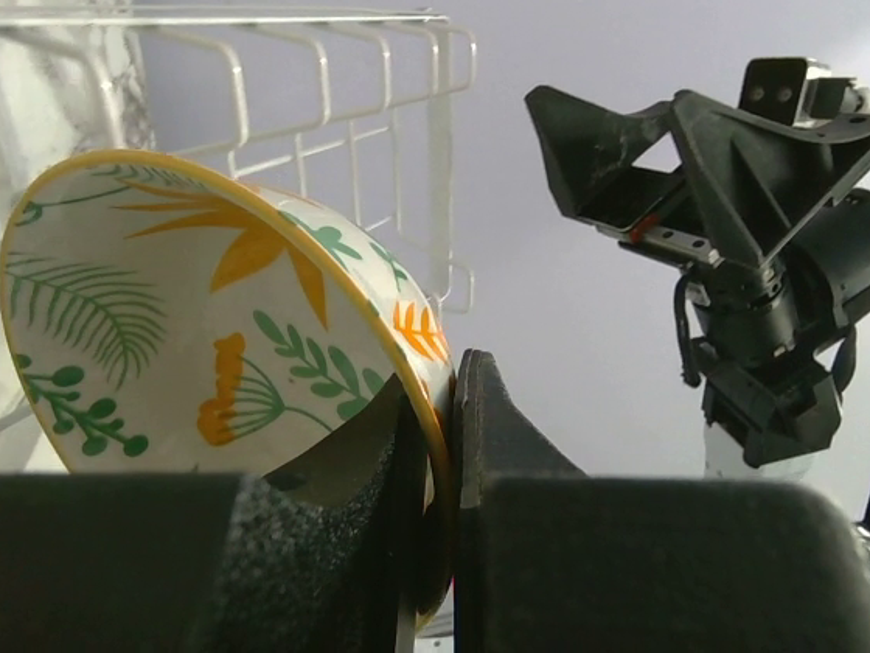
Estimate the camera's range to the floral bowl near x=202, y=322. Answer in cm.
About 16.9 cm from the camera.
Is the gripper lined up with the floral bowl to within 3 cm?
No.
